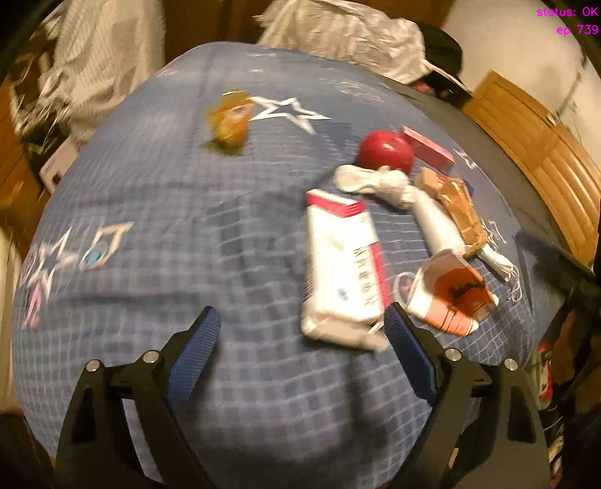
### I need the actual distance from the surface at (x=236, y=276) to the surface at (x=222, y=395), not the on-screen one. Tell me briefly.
My estimate is 7.9cm.

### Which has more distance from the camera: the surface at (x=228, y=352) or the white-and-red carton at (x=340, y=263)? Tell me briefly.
The white-and-red carton at (x=340, y=263) is the more distant one.

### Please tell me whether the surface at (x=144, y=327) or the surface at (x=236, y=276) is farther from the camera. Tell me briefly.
The surface at (x=236, y=276) is the farther one.

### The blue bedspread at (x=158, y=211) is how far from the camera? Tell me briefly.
It's roughly 16.6cm from the lens.

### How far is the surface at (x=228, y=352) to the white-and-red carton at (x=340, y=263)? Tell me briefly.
I'd say 9.6cm.

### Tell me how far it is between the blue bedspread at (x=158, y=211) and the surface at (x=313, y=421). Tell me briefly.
About 19.4cm.

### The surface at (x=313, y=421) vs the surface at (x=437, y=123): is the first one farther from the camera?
no

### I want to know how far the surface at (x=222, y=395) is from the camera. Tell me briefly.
Around 10.6cm.

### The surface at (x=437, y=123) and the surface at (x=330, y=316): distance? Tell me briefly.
Roughly 88.8cm in a straight line.

